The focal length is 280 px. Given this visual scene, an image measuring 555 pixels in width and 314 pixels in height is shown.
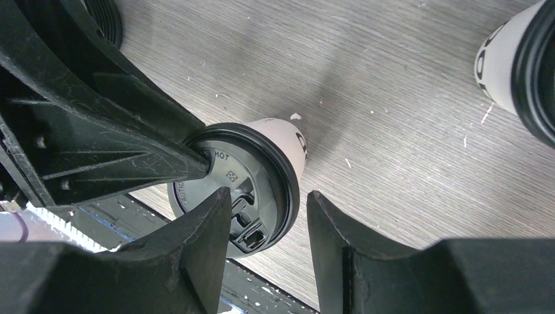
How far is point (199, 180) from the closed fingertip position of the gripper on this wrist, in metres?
0.05

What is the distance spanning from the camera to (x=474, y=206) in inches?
9.58

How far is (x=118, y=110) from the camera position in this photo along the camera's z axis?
0.437ft

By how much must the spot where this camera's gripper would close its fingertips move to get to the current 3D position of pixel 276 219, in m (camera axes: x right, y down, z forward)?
(0.004, 0.017, 0.019)

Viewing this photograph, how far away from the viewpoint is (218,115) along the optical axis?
0.29 metres

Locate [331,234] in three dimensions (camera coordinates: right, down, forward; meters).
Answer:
(0.018, 0.023, 0.087)

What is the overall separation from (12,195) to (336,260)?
0.15 meters

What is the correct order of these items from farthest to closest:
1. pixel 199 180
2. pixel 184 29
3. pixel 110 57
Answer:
pixel 184 29
pixel 199 180
pixel 110 57

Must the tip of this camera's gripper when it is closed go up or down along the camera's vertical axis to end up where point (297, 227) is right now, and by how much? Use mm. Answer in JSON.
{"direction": "down", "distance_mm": 54}

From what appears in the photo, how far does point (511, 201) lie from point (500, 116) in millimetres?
74

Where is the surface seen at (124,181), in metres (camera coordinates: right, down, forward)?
(-0.085, 0.012, 0.160)

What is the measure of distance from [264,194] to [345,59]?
0.473 ft

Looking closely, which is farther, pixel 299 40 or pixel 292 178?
pixel 299 40

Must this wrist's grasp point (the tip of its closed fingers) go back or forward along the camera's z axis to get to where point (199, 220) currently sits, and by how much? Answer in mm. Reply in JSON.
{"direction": "back", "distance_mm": 51}

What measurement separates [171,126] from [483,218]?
265 mm

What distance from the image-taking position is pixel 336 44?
0.24 meters

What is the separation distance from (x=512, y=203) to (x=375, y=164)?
11.3 cm

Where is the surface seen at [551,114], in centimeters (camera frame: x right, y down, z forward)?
(11.4, -1.9, 11.6)

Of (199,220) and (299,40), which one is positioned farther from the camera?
(299,40)

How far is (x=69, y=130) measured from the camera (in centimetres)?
13.1

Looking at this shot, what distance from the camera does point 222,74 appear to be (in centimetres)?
27.5

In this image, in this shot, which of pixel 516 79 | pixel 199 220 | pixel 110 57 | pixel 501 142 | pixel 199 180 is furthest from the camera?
pixel 501 142

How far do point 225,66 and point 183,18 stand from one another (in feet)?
0.20

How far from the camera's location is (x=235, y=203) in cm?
17.1

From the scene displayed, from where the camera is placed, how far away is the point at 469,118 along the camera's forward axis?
0.735ft

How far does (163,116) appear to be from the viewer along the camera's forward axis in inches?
6.86

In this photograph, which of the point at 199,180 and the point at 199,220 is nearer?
the point at 199,220
